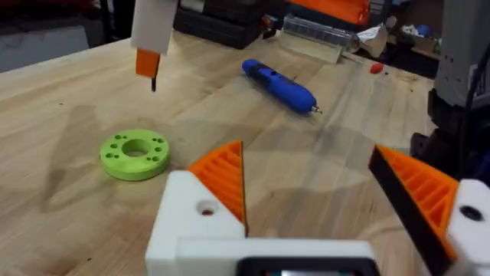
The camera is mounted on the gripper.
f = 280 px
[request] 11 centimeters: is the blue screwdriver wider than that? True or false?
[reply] False
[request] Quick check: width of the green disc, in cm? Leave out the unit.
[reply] 8.5
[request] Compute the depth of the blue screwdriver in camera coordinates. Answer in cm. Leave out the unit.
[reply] 55.2
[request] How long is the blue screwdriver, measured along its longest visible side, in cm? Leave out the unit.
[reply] 21.3
